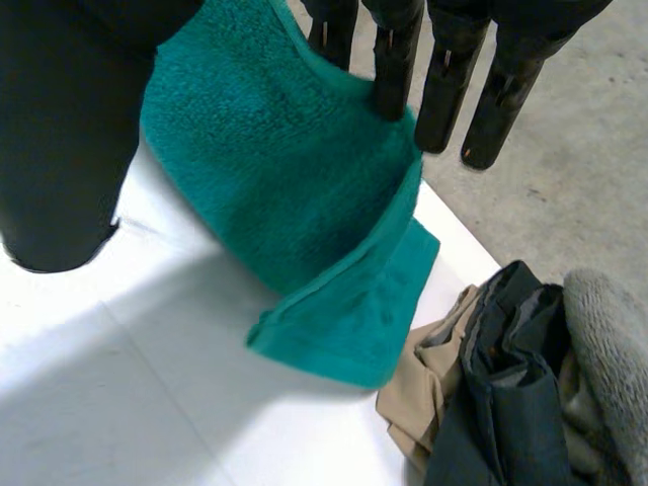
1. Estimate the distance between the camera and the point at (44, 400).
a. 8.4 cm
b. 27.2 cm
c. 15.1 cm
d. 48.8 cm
c
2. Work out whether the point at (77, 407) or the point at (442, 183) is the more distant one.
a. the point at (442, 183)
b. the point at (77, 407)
a
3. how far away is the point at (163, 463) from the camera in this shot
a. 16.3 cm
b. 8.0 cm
a
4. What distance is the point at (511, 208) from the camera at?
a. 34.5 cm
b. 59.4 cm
b
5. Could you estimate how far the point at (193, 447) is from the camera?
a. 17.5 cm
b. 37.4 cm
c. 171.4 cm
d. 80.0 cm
a
